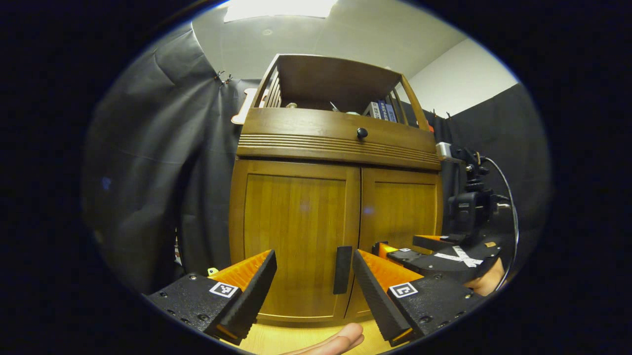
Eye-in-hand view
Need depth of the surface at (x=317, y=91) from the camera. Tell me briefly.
Roughly 67.3 cm from the viewpoint.

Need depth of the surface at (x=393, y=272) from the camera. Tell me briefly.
Approximately 8.8 cm.

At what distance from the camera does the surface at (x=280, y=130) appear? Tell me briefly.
Maybe 32.3 cm.

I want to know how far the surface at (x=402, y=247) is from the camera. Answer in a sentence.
That's 30.7 cm.

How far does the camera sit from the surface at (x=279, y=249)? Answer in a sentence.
The camera is 27.3 cm from the surface at (x=279, y=249).

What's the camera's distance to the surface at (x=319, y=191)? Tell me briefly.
About 30.6 cm from the camera.

